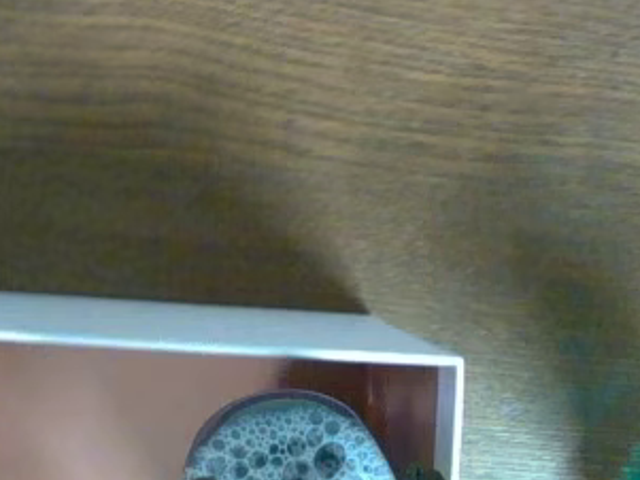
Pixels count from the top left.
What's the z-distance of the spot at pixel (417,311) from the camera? 24.3 cm
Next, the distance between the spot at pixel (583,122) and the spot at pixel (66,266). 18.7 cm
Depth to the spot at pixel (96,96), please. 22.9 cm
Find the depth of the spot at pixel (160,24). 23.2 cm
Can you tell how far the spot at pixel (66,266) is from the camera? 22.6 cm
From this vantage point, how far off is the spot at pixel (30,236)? 22.5 cm
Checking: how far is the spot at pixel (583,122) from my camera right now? 25.2 cm
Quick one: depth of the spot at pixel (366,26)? 24.2 cm
